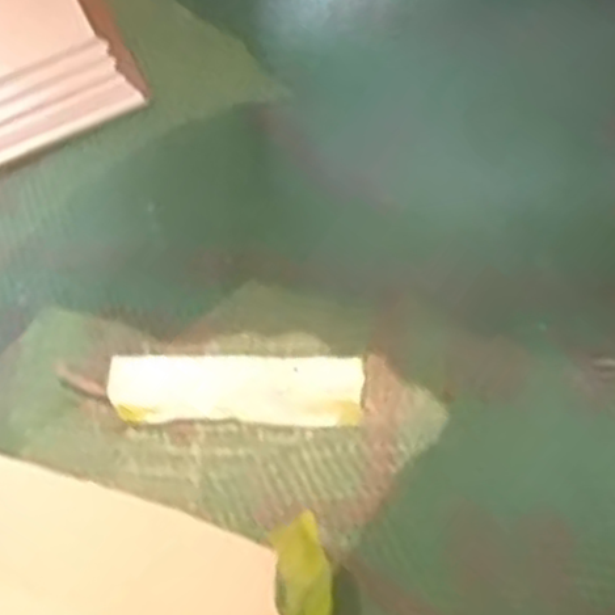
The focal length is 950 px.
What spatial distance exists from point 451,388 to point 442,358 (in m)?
0.015

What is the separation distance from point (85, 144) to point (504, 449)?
24.6 cm

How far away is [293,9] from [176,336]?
0.600 ft

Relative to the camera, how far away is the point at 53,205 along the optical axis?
45.6 centimetres

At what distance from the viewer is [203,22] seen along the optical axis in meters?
0.486

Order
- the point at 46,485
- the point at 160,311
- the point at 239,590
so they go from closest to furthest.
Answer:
the point at 239,590, the point at 46,485, the point at 160,311

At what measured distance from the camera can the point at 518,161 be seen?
44.9 cm

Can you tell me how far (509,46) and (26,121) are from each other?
23.9cm

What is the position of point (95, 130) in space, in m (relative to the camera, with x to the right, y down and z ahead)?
(-0.104, -0.087, 0.468)

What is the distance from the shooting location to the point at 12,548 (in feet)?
1.253

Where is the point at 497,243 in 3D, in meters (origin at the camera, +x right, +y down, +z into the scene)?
(0.088, -0.030, 0.438)

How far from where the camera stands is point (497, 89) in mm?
462

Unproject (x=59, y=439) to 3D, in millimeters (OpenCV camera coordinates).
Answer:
(-106, 57, 411)

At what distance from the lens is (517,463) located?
0.396 m

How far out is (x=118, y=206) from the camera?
0.451 metres

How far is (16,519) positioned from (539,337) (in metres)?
0.233

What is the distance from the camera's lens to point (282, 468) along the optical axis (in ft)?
1.323

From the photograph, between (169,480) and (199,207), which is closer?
(169,480)

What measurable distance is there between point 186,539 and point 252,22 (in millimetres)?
264

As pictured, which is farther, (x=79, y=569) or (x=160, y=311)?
(x=160, y=311)

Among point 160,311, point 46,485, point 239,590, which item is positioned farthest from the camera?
point 160,311

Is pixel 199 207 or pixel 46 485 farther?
pixel 199 207

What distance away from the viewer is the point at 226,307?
0.433 meters
